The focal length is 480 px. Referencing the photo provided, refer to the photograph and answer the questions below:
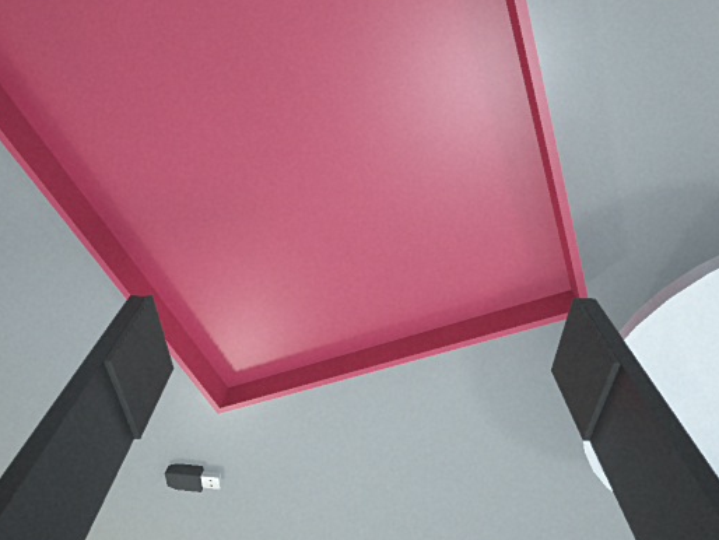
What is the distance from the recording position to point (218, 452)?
308 millimetres

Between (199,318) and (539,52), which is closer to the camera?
(539,52)

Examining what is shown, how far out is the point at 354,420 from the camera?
28.5 centimetres

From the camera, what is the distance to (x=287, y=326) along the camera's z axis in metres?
0.248

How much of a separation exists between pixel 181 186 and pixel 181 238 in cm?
2.6

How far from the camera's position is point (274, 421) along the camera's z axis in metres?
0.290

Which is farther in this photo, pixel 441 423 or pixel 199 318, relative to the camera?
pixel 441 423

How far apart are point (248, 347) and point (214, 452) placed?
0.098 meters

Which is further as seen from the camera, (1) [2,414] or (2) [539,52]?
(1) [2,414]

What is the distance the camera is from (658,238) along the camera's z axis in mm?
213

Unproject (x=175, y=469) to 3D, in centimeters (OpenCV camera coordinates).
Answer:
(-12.1, 13.1, 31.2)

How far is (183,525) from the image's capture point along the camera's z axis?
35.4 cm

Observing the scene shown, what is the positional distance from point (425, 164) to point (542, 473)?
0.713 feet

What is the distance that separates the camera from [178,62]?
0.614ft

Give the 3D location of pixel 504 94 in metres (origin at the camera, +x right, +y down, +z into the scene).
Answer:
(0.055, -0.067, 0.185)

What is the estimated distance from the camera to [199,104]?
195mm

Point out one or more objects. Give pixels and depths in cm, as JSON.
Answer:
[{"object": "USB stick", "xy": [192, 477], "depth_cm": 31.0}, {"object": "tray", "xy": [277, 144], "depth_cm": 20.1}]

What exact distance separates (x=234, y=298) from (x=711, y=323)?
23.4 centimetres
